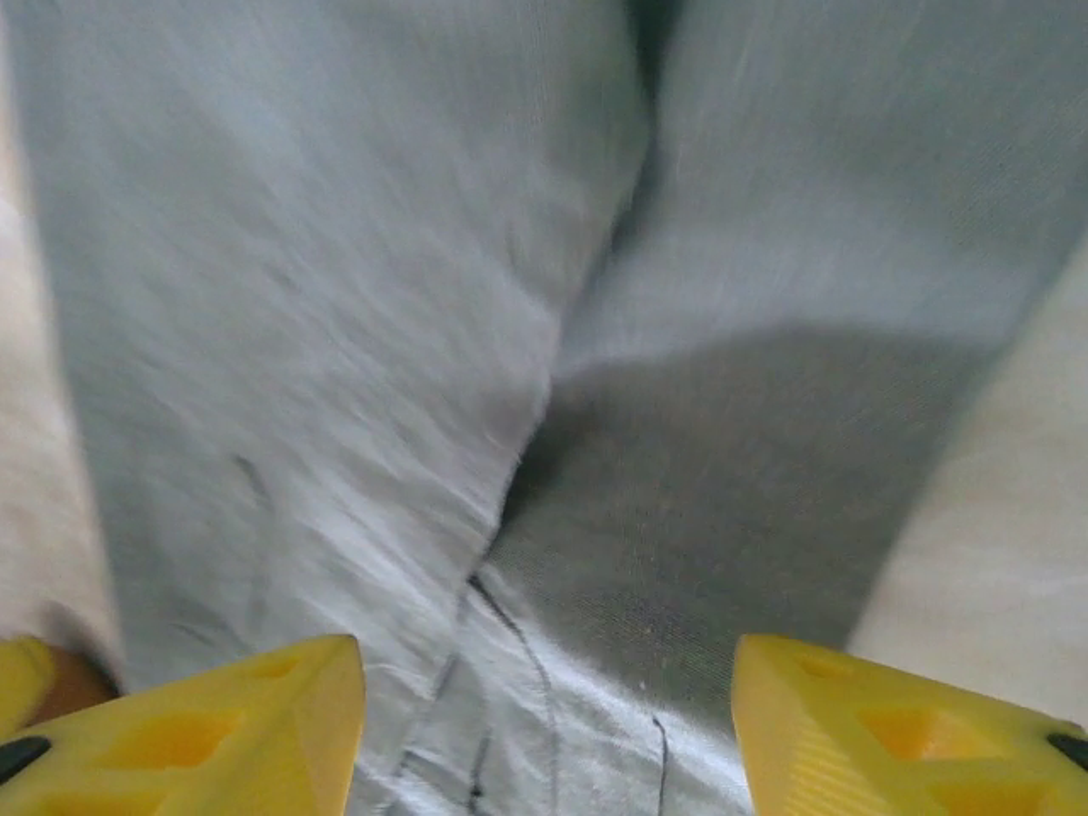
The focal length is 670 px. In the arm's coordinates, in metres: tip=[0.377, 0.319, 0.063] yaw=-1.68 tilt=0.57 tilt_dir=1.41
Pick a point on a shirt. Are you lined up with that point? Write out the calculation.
Shirt: at (340, 306)
Where the gripper would land: (675, 518)
Error right in the picture ≈ -0.087 m
Error up in the picture ≈ 0.029 m
Picture right, in the arm's axes = (cos(yaw), sin(yaw)) = (cos(-1.68), sin(-1.68)) = (-0.109, -0.994)
Picture up, in the arm's axes = (-sin(yaw), cos(yaw)) = (0.994, -0.109)
Move = error right · picture right + error up · picture up = -0.087 · (-0.109, -0.994) + 0.029 · (0.994, -0.109) = (0.038, 0.083) m
Target = tip + move = (0.377, 0.319) + (0.038, 0.083) = (0.415, 0.402) m
Distance to move = √(0.038² + 0.083²) = 0.091 m
Lined up (within 0.02 m)? 0.091 ≥ 0.02, so no
